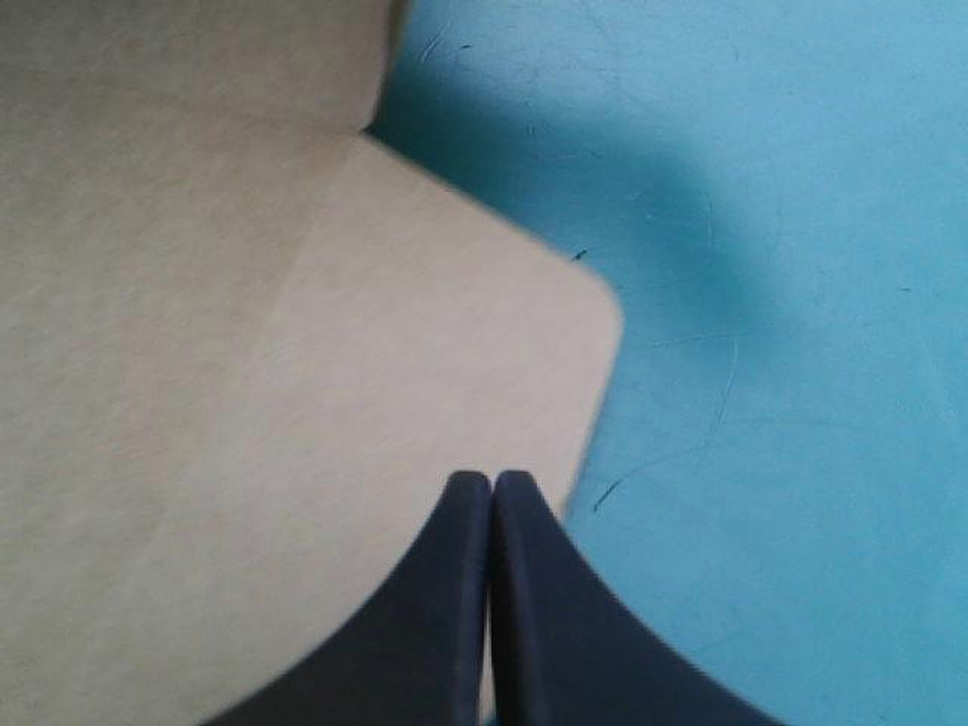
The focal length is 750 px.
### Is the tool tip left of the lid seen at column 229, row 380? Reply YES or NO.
NO

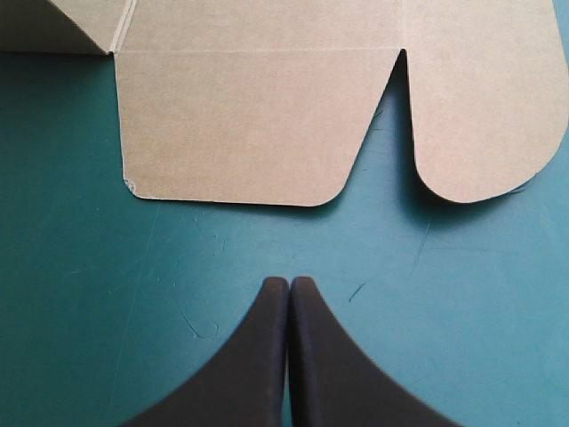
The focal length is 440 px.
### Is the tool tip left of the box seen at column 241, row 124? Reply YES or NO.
NO

